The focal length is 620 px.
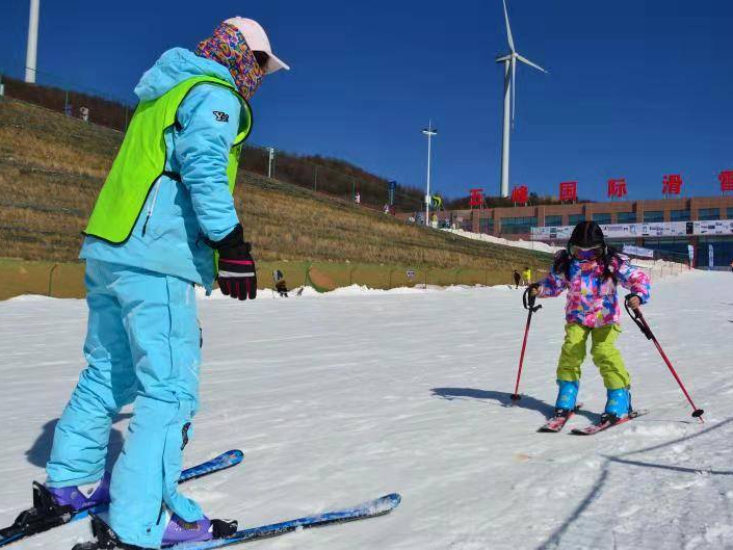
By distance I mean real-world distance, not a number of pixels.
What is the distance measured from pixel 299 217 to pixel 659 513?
34.1 metres

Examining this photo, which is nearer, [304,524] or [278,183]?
[304,524]

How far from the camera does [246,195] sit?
3623 centimetres

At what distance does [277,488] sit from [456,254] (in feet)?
116

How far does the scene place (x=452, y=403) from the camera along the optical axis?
202 inches

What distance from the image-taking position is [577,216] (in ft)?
230

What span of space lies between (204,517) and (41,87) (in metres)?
44.2

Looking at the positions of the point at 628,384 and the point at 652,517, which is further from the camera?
the point at 628,384

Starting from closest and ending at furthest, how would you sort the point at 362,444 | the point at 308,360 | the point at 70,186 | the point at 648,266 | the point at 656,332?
the point at 362,444, the point at 308,360, the point at 656,332, the point at 70,186, the point at 648,266

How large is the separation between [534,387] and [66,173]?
28313 mm

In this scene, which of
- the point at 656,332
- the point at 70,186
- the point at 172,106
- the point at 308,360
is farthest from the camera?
the point at 70,186

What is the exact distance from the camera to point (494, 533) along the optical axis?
2.51m

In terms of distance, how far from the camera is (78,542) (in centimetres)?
242

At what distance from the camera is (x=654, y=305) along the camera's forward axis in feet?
62.5

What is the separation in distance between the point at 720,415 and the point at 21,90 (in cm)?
4372

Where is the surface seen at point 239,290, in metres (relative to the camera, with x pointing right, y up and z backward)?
(-0.49, -0.06, -2.41)

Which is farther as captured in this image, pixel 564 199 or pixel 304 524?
pixel 564 199

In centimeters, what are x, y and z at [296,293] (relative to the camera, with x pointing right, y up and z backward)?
(-224, -60, -1989)

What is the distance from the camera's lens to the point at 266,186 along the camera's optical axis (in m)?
40.5

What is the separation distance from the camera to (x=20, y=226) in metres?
20.9

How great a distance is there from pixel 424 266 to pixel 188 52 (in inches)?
1209

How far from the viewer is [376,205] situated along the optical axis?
5451 centimetres

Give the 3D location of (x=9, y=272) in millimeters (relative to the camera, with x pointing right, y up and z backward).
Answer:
(-7814, 46, -13519)
